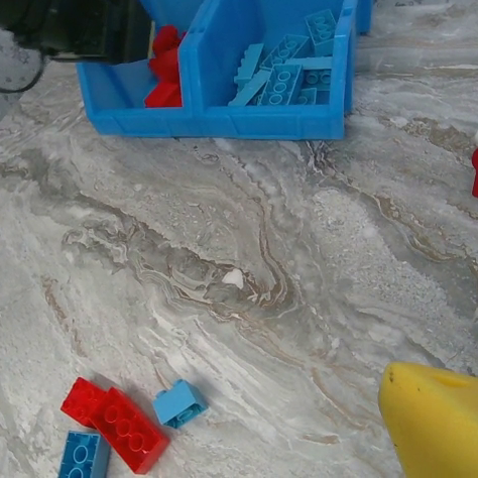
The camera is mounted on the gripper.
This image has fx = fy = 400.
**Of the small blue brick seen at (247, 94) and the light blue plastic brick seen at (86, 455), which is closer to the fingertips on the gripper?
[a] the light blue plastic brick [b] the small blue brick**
[a] the light blue plastic brick

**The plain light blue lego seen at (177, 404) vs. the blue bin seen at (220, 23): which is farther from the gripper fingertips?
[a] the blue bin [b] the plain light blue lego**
[a] the blue bin

